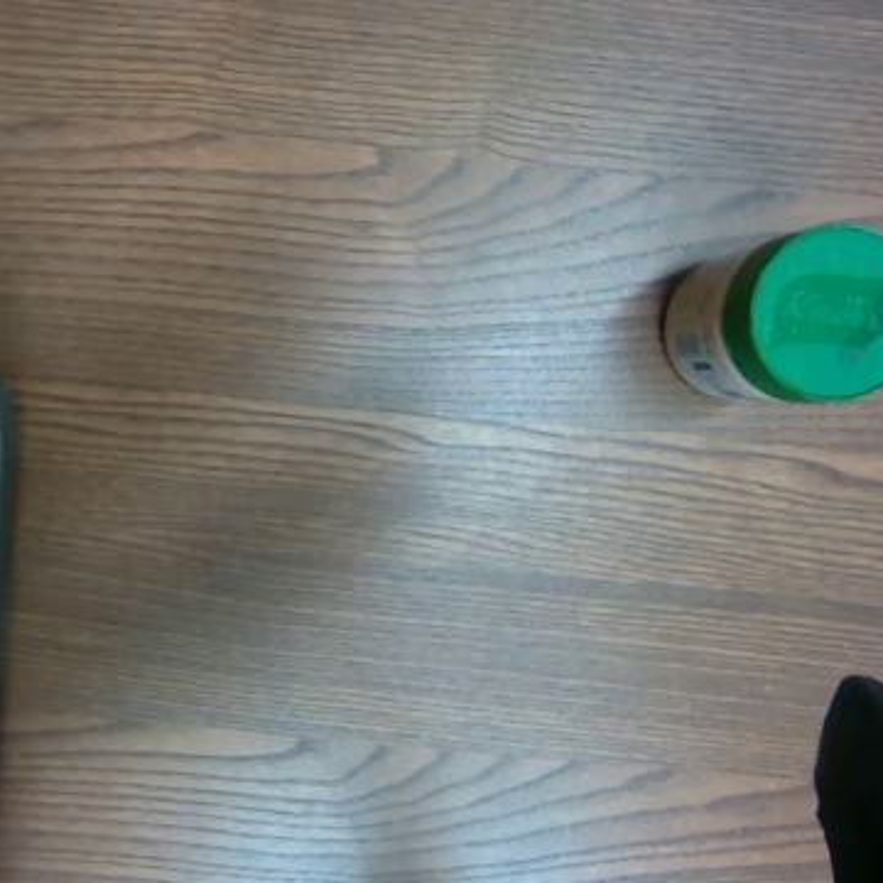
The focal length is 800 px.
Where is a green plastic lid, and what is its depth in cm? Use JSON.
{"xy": [825, 302], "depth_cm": 29.3}
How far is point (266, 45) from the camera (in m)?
0.368
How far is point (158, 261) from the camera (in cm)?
37.5
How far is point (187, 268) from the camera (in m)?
0.375
